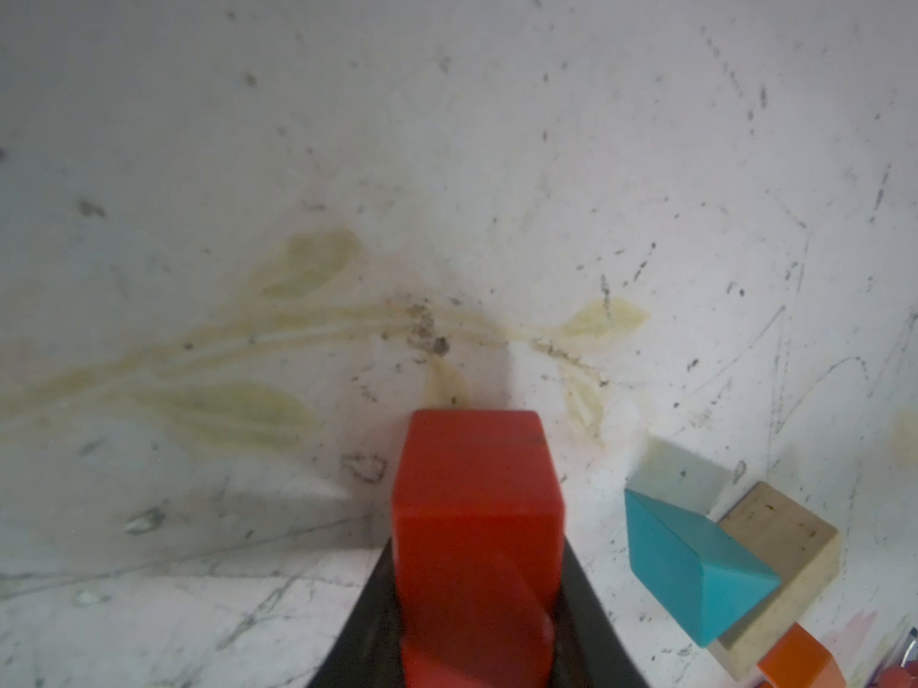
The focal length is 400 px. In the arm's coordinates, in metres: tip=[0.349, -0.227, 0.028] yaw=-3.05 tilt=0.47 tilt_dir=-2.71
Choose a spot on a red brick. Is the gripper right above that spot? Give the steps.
Red brick: pixel (480, 518)
Going straight down, the gripper lands at: (477, 551)
Gap right in the picture ≈ -0.008 m
Gap up in the picture ≈ 0.028 m
Picture right, in the arm's axes = (cos(yaw), sin(yaw)) = (cos(-3.05), sin(-3.05)) = (-0.996, -0.091)
Picture up, in the arm's axes = (-sin(yaw), cos(yaw)) = (0.091, -0.996)
Move = gap right × picture right + gap up × picture up = -0.008 × (-0.996, -0.091) + 0.028 × (0.091, -0.996) = (0.011, -0.027) m
Goal = tip + move = (0.349, -0.227) + (0.011, -0.027) = (0.360, -0.254) m
Length of the move = √(0.011² + (-0.027)²) = 0.029 m
Lined up (within 0.02 m)? 0.029 ≥ 0.02, so no
